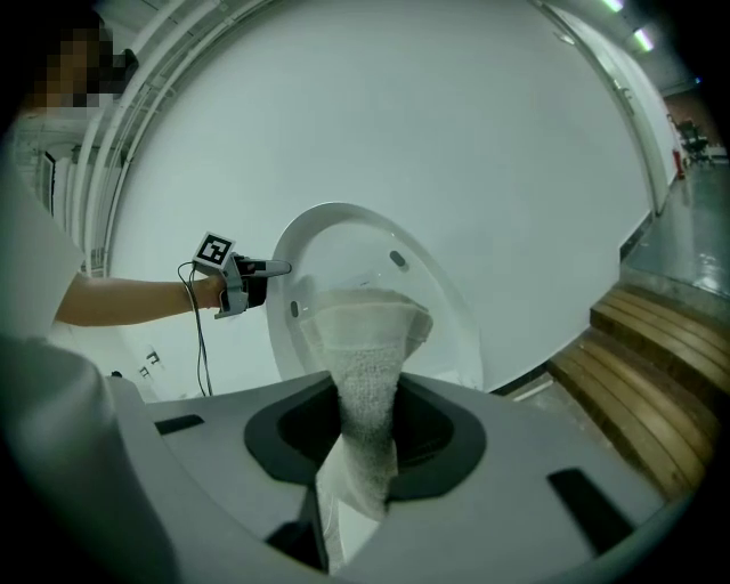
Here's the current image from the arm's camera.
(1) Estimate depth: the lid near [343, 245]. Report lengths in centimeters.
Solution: 39.2 cm.
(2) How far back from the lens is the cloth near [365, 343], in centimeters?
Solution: 8.4 cm.
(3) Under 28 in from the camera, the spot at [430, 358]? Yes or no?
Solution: Yes.
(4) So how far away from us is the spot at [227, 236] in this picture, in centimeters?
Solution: 55.7 cm.
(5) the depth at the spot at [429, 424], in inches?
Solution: 2.4 in.
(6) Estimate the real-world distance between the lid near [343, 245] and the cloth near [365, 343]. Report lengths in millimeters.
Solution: 338 mm.
